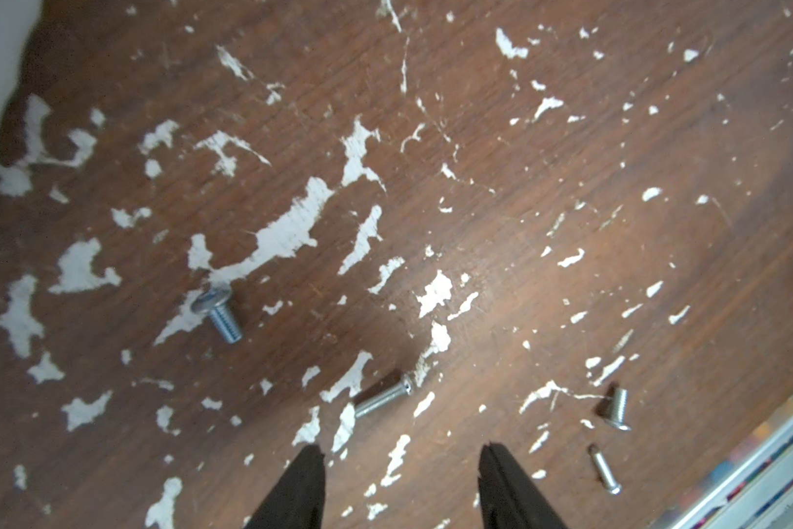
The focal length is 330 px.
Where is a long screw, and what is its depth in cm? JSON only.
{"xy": [382, 396], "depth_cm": 11.5}
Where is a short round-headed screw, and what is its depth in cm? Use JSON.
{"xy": [219, 311], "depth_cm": 9.6}
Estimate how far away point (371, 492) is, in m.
0.127
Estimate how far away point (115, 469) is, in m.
0.104
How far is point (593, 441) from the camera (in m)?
0.150
